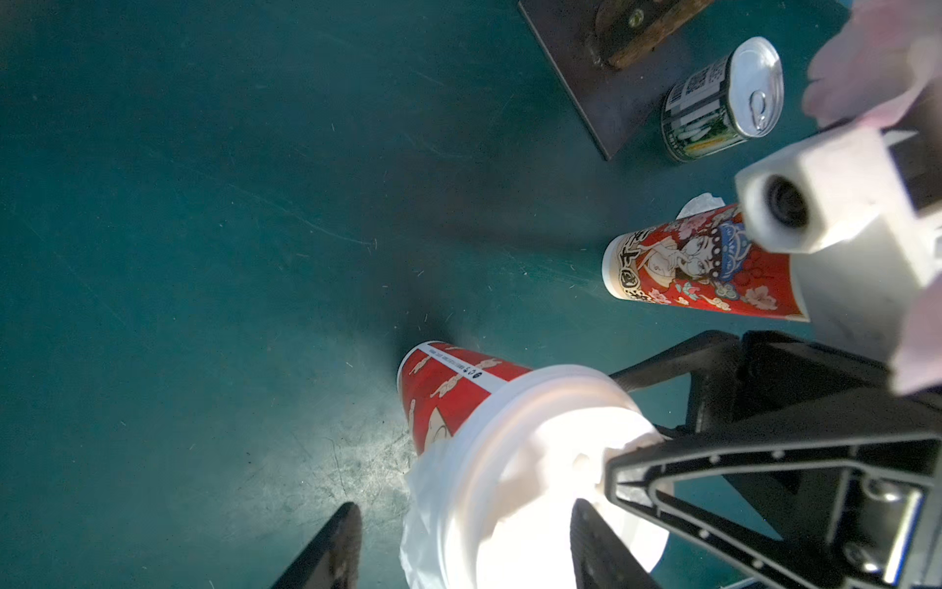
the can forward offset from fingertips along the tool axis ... 26 centimetres
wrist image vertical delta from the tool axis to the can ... up 11 centimetres
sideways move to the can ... right 22 centimetres
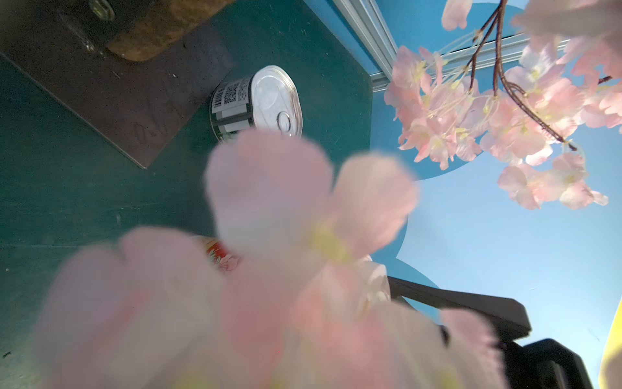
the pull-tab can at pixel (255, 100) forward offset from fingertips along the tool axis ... 13 centimetres
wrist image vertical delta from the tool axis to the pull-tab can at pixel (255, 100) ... up 8 centimetres
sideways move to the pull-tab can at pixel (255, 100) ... left 4 centimetres
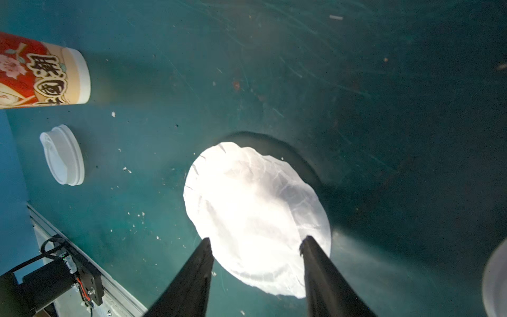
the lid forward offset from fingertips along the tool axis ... 16 centimetres
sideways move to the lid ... left 27 centimetres
